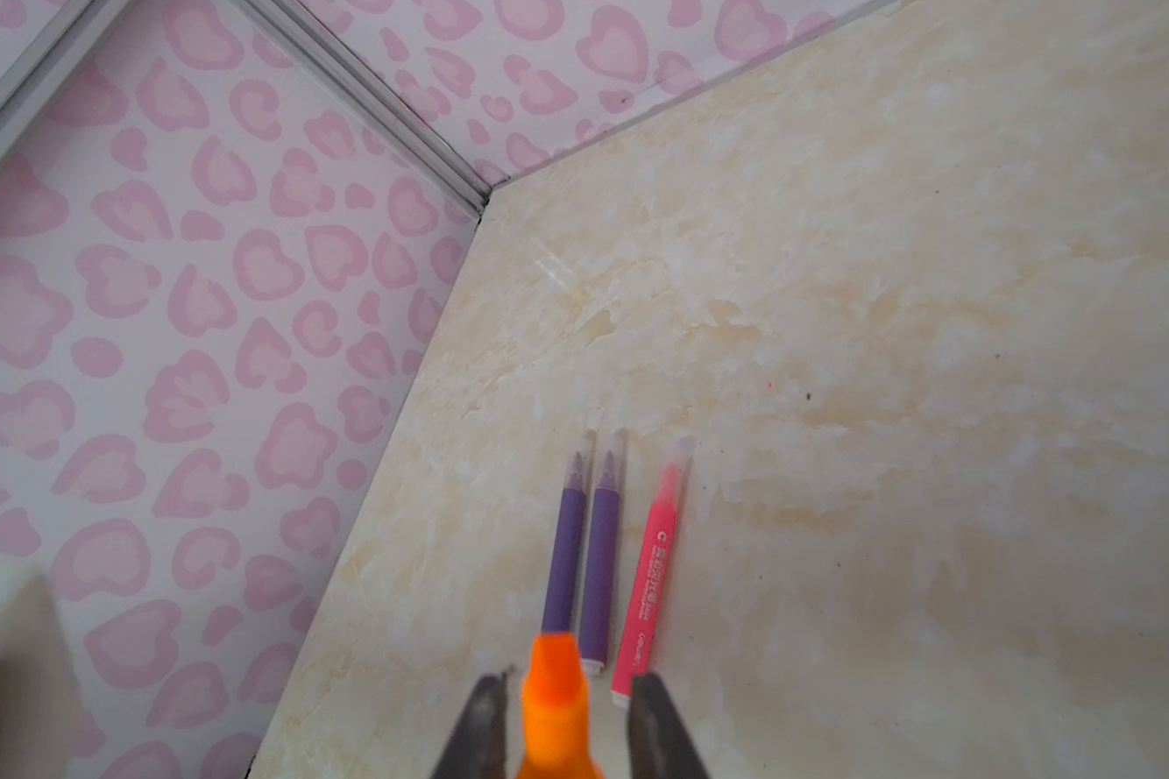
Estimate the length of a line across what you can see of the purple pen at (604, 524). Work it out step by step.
Actual size ≈ 13.6 cm
Endpoints: (590, 673), (613, 435)
Size in the image = sqrt((613 - 590)^2 + (673 - 435)^2) = 239 px
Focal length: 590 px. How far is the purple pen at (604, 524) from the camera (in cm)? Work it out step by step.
Distance = focal length * actual size / size in the image = 590 * 13.6 / 239 = 33.6 cm
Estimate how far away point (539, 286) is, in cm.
55.6
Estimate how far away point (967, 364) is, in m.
0.268
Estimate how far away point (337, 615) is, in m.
0.532
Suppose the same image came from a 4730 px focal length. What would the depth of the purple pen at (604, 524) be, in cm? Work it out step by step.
Distance = focal length * actual size / size in the image = 4730 * 13.6 / 239 = 269.2 cm
